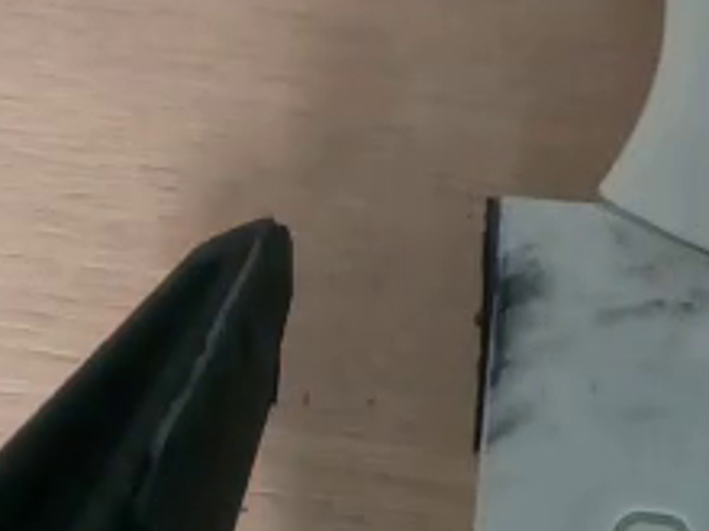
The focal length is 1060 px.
### How far does the camera sit from point (562, 30)? Give it in cm. Round it.
14 centimeters

### How far away does point (572, 510) sit from the point where this was shot? Give it in cm. Round it.
12 centimeters

### How far is point (82, 191) from me, looking through this camera? Give it in cm. Round it.
16 centimeters

### I need the actual distance from point (572, 510) to point (604, 410), not the on-screen one. Give it in cm. Round it.
1 centimeter

### how far past point (604, 410) is point (307, 152), depth-wise
Give it in cm. Round it.
3 centimeters

### Depth of point (156, 242) from the viewer? Give it in cm. Round it.
15 centimeters

### So how far away from us is point (59, 65) in this picture? Give it in cm. Round it.
16 centimeters

